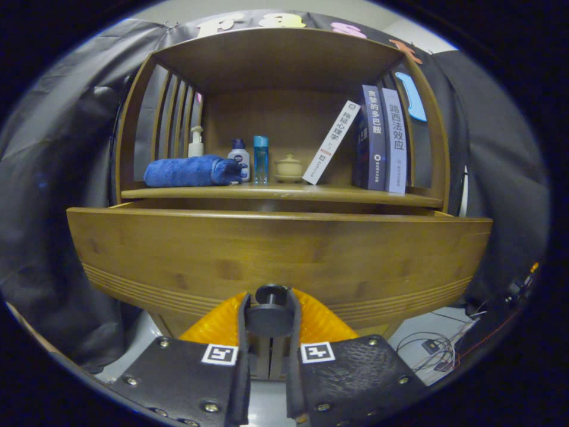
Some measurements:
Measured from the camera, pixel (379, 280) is 15 cm away.
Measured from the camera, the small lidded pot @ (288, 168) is 46 cm away.
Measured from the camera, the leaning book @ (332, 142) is 38 cm away.
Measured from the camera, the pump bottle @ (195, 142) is 47 cm away.
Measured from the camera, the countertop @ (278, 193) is 24 cm away.
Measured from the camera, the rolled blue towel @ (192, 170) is 29 cm away.
